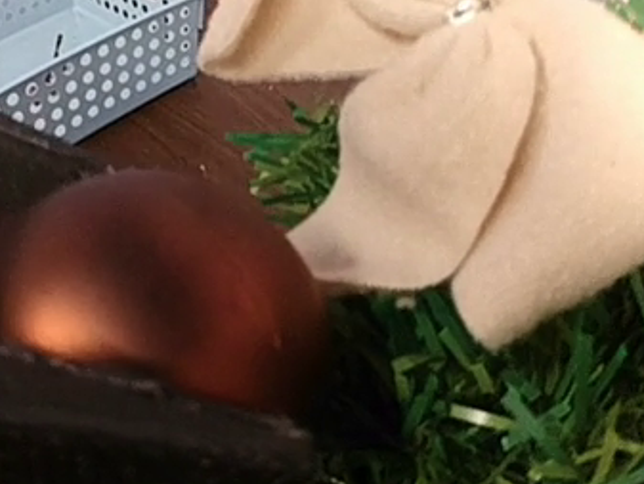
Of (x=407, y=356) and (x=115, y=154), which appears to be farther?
(x=115, y=154)

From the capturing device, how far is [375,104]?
0.10 metres

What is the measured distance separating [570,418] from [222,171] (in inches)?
15.66

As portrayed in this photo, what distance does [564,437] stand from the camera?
7.3 centimetres

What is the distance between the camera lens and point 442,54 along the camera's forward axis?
9.5 cm

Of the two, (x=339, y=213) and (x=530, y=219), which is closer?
(x=530, y=219)

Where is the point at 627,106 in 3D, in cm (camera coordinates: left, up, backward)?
(-3.8, 1.8, -7.4)

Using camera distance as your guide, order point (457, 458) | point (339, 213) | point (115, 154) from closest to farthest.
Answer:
point (457, 458) → point (339, 213) → point (115, 154)

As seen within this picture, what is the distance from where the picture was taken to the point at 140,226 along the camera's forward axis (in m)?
0.07

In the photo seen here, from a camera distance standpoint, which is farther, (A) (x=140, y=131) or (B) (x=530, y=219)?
(A) (x=140, y=131)

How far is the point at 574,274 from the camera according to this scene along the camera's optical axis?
2.92 inches

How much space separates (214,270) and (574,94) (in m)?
0.05

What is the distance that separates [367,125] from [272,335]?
48mm

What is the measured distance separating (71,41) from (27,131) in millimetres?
530

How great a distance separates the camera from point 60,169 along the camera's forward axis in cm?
8.8

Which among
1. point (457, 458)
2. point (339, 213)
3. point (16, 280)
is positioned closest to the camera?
point (16, 280)

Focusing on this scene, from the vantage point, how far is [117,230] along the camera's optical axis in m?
0.06

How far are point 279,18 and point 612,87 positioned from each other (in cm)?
6.0

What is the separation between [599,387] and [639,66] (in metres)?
0.04

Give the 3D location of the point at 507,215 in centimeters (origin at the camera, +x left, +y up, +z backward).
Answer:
(-2.5, 0.4, -8.5)

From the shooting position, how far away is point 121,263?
0.202ft

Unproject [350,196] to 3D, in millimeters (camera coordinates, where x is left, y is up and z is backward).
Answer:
(-5, 8, -112)

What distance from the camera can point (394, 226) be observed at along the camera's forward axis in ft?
0.33
